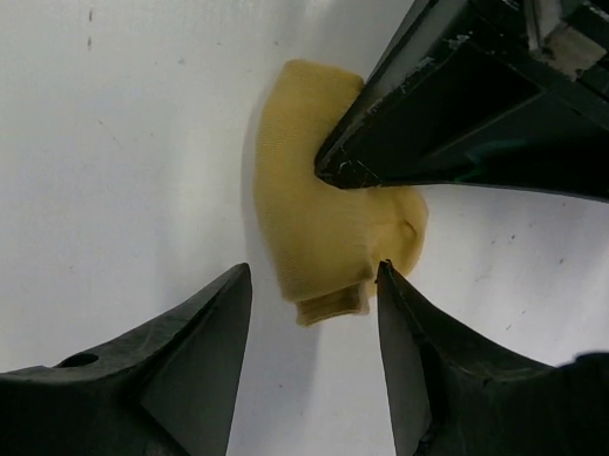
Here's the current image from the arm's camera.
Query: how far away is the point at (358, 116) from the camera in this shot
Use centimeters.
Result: 12.8 cm
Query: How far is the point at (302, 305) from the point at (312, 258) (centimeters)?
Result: 2.1 cm
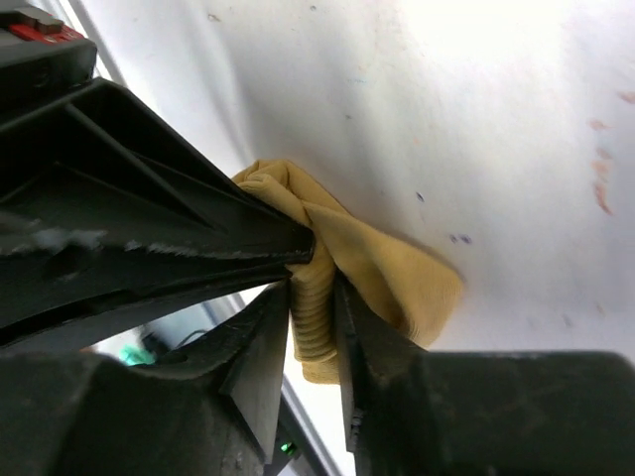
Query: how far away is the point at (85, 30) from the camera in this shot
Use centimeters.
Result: 21.2 cm
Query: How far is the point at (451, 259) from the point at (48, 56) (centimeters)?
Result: 11.1 cm
